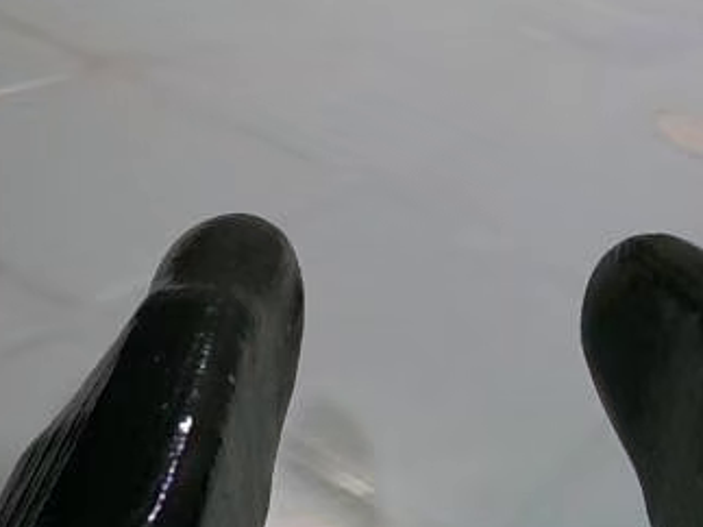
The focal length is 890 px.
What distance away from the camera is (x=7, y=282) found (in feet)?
0.712

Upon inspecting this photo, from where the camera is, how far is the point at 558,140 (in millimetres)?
369

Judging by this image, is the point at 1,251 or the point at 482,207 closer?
the point at 1,251

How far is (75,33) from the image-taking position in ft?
1.141

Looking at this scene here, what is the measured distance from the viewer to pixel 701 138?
41.0 cm

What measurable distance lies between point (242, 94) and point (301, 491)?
0.191 meters

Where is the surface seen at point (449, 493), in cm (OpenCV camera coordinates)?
(2.1, 4.8, 19.2)

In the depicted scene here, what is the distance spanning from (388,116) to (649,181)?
10.9 centimetres

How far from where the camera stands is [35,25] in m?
0.348

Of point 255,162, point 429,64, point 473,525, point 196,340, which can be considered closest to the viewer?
point 196,340

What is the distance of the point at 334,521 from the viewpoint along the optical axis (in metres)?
0.180

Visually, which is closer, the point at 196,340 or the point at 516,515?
the point at 196,340

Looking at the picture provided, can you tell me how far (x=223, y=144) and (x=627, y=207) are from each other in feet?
0.494

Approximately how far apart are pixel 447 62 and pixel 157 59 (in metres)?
0.144

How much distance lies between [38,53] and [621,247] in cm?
28.1

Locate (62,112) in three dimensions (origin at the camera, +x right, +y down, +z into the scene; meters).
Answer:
(-0.095, -0.051, 0.293)

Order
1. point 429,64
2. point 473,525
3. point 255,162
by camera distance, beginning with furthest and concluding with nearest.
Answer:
1. point 429,64
2. point 255,162
3. point 473,525

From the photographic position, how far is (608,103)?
1.387 feet

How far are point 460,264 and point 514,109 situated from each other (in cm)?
14.2

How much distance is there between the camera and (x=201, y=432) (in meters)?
0.064

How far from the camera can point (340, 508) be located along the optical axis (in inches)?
7.18

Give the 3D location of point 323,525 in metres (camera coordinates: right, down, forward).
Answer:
(-0.005, 0.050, 0.178)

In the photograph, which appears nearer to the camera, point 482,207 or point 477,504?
point 477,504
